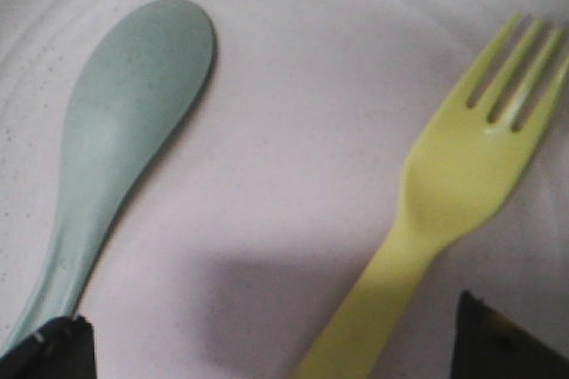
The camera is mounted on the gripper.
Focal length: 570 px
Q: Which way, rightward or leftward in the camera's view, must the grey-green spoon @ [141, 79] be slid to knock into the fork @ [465, 163]?
A: rightward
Q: If you crop this photo a little at a time from the bottom edge, which of the fork @ [465, 163] or the grey-green spoon @ [141, 79] gets cut off first?
A: the fork
Q: If a box is put right beside the fork @ [465, 163] on its right-hand side in the picture, is it horizontally closer to the grey-green spoon @ [141, 79] than the fork @ [465, 163] is?
A: no
